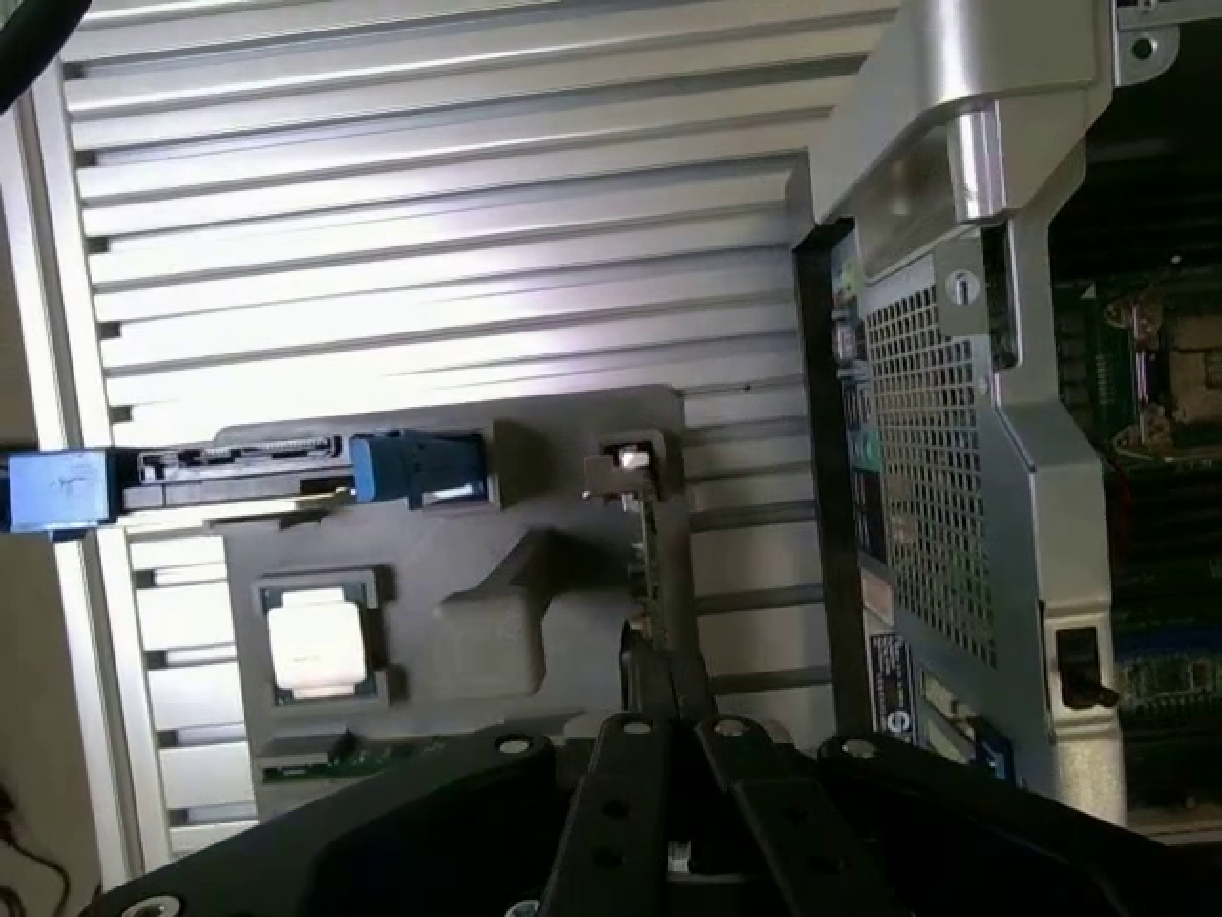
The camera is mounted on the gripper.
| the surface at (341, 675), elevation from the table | 1.0 inches. |
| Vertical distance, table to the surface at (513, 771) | 10.0 inches. |
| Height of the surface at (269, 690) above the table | 0.9 inches. |
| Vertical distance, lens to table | 13.8 inches. |
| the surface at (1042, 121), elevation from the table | 6.6 inches. |
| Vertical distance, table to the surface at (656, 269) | 0.0 inches. |
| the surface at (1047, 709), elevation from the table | 6.6 inches. |
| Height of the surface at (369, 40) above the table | 0.0 inches. |
